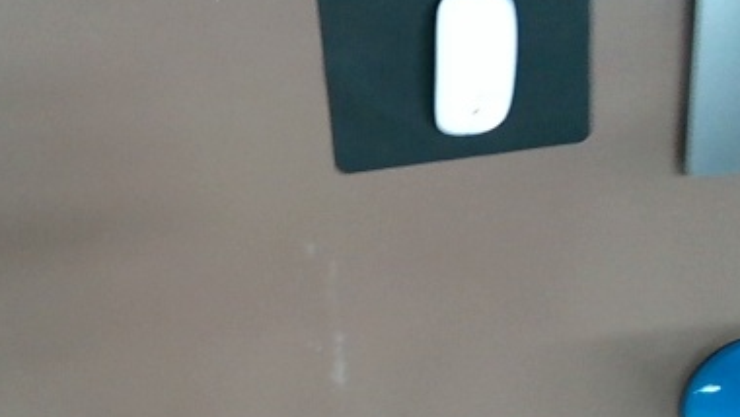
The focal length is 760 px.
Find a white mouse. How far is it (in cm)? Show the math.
Position in the image: (476, 18)
Opposite edges: (435, 59), (517, 59)
Size in pixels = 517 - 435 = 82 px
Physical size: about 6.3 cm
Depth = focal length * physical size / size in pixels = 760 * 6.3 / 82 = 58.4 cm
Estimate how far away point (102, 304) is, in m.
0.628
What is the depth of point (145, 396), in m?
0.657
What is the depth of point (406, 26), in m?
0.566
